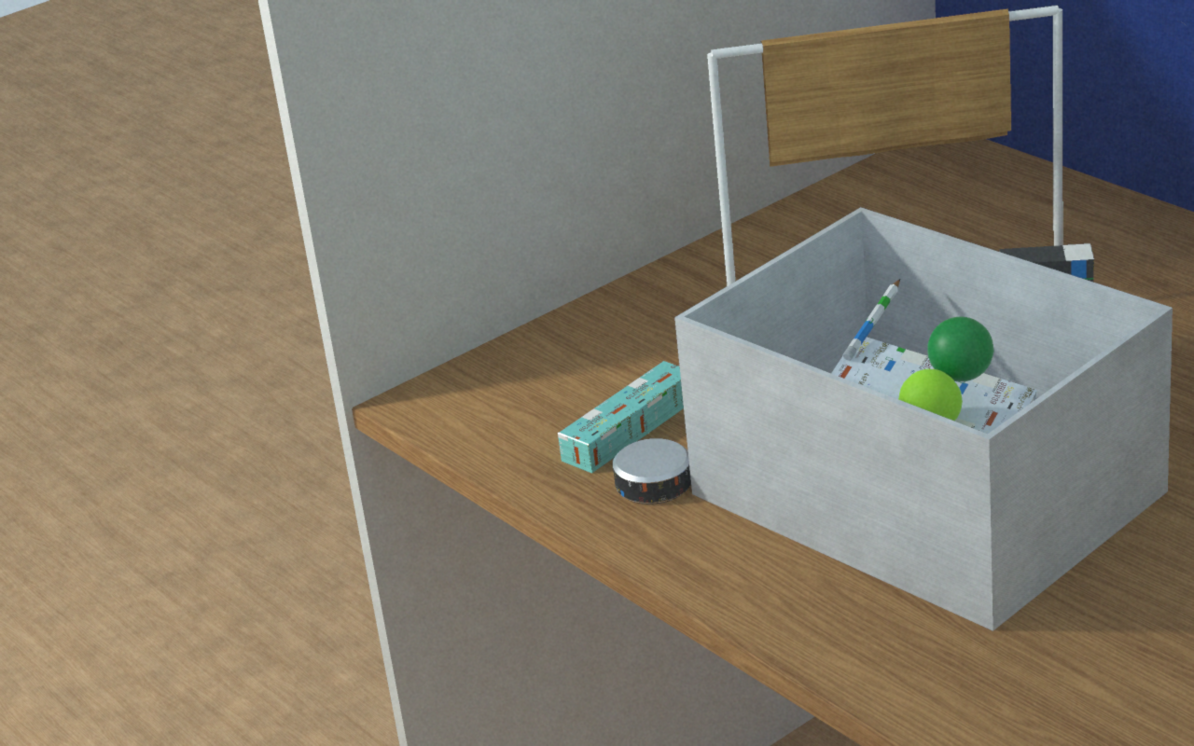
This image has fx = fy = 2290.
[request] Tell me which of pixel (673, 342) and the ball at (961, 348) sits nearer to the lens.
[reply] ball at (961, 348)
[request] Tell me which of the box at (622, 419) and pixel (895, 698) sits nearer to the lens.
[reply] pixel (895, 698)
[request] Depth estimate for pixel (645, 411), please. Measure in m. A rough figure will do. Just the number.
[reply] 2.6
[request] please estimate depth for the pencil at (871, 321)
Measure in m. A rough figure will do. Just the number.
[reply] 2.4
[request] Is pixel (888, 420) farther from the camera than pixel (278, 456)?
[reply] No.
[request] i need the depth for pixel (984, 360)
Measure in m. A rough figure will do. Just the number.
[reply] 2.3
[request] Not the pixel distance, the real one: how far is the ball at (961, 348) from the can at (652, 471)? Measure in m. A rough figure will do. Just the number.
[reply] 0.4
[request] Give the depth of the can at (652, 471) relative to the camera. Measure in m. A rough figure will do. Just the number.
[reply] 2.5
